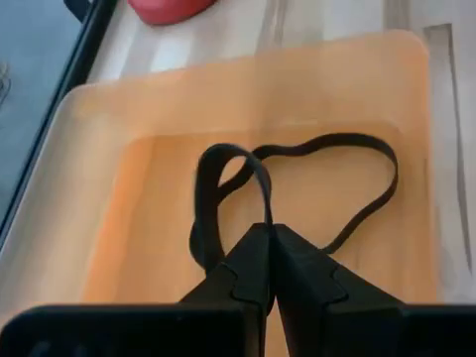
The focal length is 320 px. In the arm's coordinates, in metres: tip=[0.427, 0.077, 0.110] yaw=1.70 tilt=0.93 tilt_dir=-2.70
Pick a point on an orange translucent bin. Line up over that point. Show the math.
Orange translucent bin: at (95, 249)
Where the gripper would land: (321, 290)
Error right in the image ≈ -0.182 m
Error up in the image ≈ 0.045 m
Image right, in the arm's axes = (cos(yaw), sin(yaw)) = (cos(1.70), sin(1.70)) = (-0.129, 0.992)
Image up, in the arm's axes = (-sin(yaw), cos(yaw)) = (-0.992, -0.129)
Move = error right × image right + error up × image up = -0.182 × (-0.129, 0.992) + 0.045 × (-0.992, -0.129) = (-0.021, -0.186) m
Target = tip + move = (0.427, 0.077) + (-0.021, -0.186) = (0.406, -0.109) m
Length of the move = √((-0.021)² + (-0.186)²) = 0.187 m
Already lined up (within 0.02 m)? 0.187 ≥ 0.02, so no
